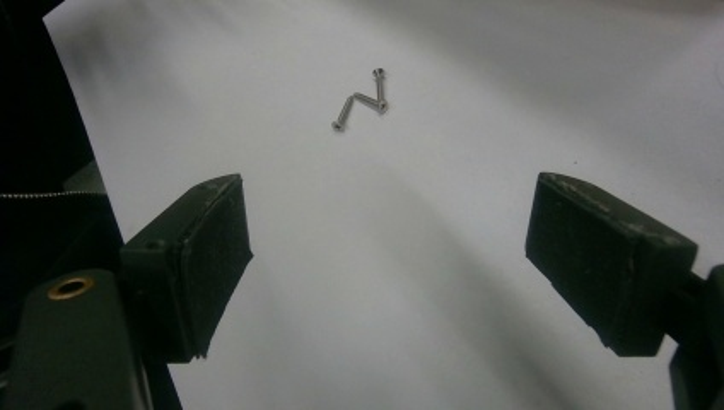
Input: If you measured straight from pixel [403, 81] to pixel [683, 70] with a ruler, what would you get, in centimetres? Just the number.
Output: 12.2
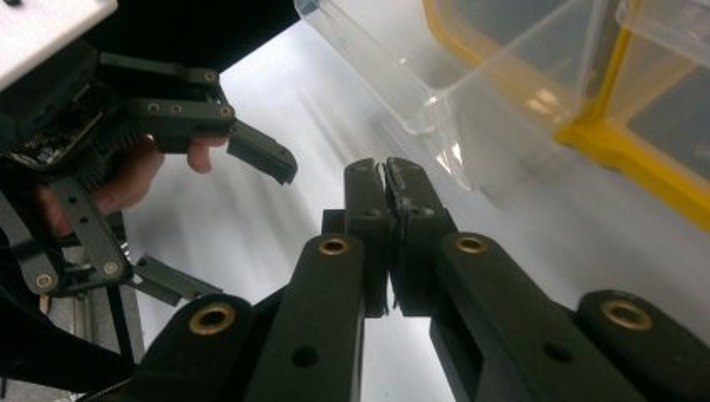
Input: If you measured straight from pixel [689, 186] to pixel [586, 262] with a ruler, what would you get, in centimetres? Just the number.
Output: 5.2
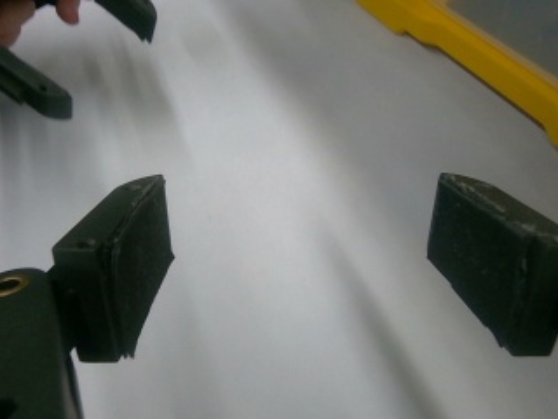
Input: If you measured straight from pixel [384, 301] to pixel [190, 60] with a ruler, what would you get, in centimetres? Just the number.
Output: 22.1
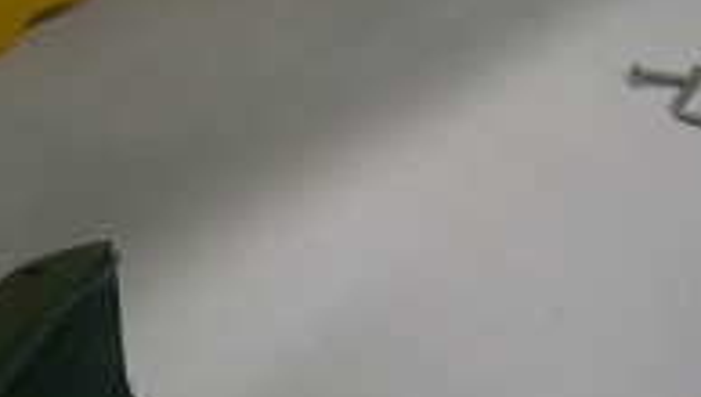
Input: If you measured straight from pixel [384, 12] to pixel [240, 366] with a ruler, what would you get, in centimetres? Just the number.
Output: 14.2
